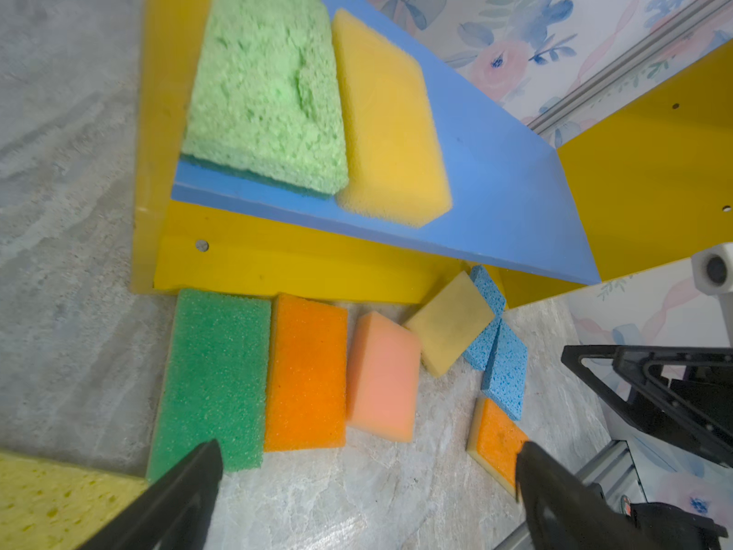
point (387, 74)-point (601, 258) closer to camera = point (387, 74)
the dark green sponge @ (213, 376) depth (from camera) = 217 mm
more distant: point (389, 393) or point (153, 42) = point (389, 393)
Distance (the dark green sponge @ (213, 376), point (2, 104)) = 224 mm
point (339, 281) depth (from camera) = 321 mm
